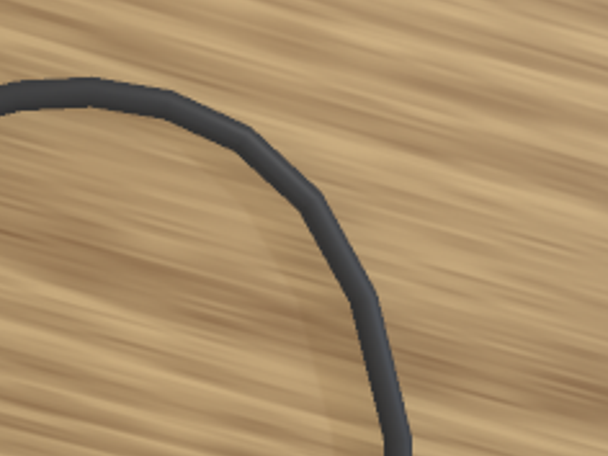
point (313, 380) observed depth: 13.5 centimetres
camera depth of point (423, 284): 13.6 centimetres
camera depth of point (6, 377): 12.7 centimetres
